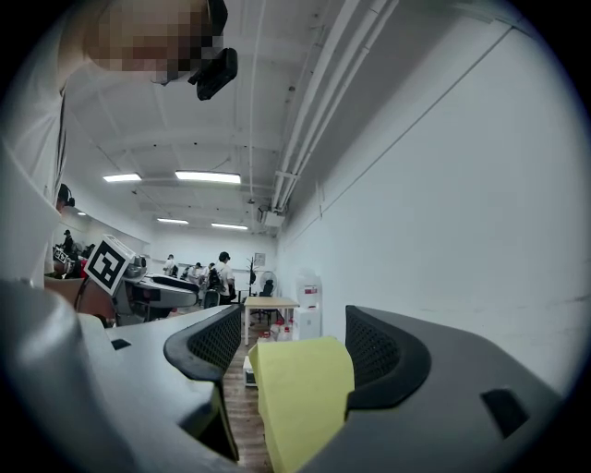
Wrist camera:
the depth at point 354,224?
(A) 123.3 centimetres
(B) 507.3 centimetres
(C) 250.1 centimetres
(A)

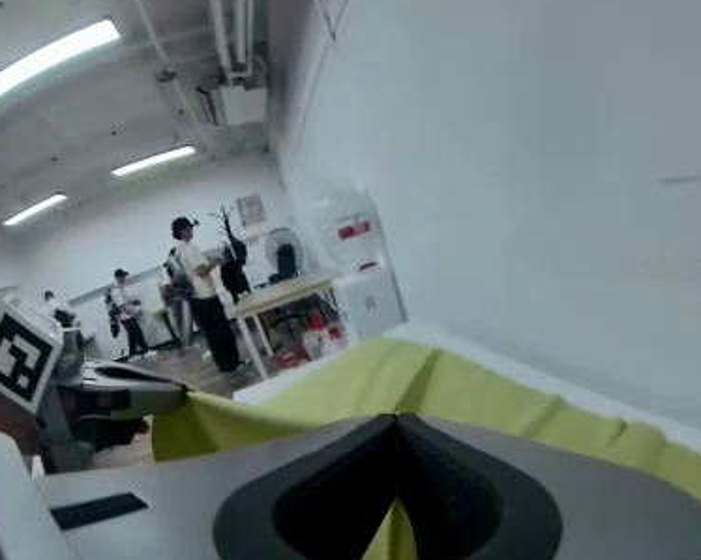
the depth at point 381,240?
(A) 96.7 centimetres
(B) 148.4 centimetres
(B)

